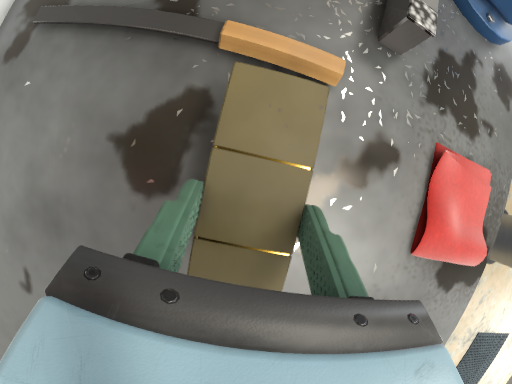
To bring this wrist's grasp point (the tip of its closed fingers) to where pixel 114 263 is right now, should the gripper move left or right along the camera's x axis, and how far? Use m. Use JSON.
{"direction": "left", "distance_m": 0.034}

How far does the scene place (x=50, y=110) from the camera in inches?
7.07

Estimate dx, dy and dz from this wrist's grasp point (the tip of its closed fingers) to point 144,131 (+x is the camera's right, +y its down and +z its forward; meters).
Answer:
(-0.088, -0.058, 0.040)

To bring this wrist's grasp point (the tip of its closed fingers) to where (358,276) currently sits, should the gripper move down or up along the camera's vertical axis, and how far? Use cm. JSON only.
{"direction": "down", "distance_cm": 2.6}

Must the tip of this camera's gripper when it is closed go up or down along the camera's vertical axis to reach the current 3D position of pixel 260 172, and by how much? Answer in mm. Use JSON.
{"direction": "up", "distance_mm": 20}

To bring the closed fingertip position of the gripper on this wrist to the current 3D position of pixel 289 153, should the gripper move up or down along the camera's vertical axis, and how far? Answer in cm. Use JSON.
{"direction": "up", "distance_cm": 3.1}

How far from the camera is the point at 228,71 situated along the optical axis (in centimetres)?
19.4

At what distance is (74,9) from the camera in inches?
6.19

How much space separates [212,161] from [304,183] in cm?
5.5

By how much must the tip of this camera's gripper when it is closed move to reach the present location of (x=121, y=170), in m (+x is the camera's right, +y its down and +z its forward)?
(-0.109, -0.027, 0.041)

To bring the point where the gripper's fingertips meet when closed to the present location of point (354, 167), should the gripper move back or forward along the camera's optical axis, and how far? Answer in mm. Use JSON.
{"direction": "forward", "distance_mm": 59}

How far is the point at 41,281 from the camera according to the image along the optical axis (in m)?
0.193

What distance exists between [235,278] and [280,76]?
0.409 ft

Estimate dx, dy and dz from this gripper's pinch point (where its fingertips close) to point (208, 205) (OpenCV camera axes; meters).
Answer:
(-0.025, -0.001, -0.007)

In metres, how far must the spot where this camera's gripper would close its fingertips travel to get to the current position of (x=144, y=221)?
0.103

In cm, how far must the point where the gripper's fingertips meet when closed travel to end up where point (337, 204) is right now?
9.5

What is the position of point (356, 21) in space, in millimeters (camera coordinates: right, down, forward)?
(98, -166, 198)

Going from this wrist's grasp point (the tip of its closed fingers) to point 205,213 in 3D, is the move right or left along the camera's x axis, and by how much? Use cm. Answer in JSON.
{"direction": "left", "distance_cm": 2.7}

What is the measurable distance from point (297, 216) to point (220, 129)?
0.222ft

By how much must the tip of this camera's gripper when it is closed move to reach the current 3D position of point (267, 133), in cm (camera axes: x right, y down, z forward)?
(0.9, -4.3, -0.8)
